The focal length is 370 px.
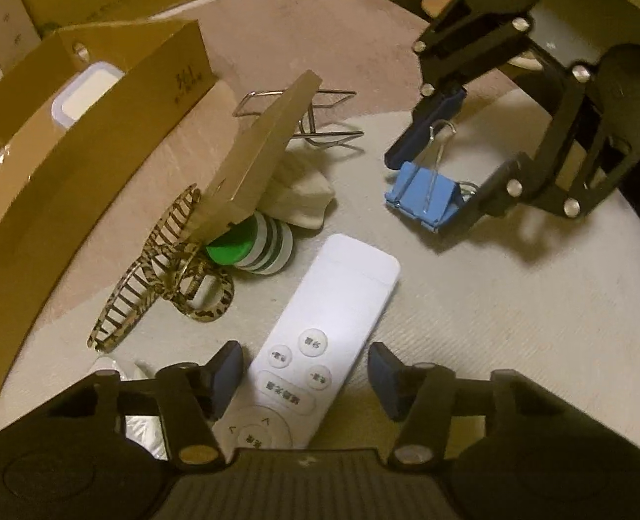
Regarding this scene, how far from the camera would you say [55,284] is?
0.610 feet

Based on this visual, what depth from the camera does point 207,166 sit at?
22.5cm

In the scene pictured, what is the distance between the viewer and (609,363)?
0.492 feet

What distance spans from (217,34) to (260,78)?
114mm

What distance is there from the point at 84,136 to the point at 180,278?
0.345 ft

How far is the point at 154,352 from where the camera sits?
167 millimetres

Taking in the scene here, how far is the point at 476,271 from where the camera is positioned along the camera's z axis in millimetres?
182

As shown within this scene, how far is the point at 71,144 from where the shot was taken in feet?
0.535

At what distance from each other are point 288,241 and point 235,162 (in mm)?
47

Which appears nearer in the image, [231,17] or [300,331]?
[300,331]

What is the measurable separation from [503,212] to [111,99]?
0.725 ft

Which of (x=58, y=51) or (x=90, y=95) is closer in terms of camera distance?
(x=90, y=95)

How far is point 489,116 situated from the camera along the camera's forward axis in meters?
0.236

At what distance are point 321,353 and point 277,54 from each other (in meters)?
0.265

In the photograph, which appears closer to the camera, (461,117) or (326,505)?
(326,505)

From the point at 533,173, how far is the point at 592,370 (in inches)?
4.38

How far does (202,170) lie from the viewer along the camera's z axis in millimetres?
223

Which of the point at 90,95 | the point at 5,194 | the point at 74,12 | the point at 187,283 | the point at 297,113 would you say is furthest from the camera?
the point at 74,12

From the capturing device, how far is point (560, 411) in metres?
0.067

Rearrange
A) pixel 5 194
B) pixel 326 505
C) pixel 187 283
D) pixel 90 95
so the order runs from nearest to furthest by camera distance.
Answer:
pixel 326 505, pixel 187 283, pixel 90 95, pixel 5 194

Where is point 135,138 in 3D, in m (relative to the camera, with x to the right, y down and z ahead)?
(-0.121, -0.080, 0.212)

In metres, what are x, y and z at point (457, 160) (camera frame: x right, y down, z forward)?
(0.088, -0.064, 0.219)

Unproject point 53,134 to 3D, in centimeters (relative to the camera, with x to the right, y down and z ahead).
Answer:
(-24.5, -11.7, 26.0)
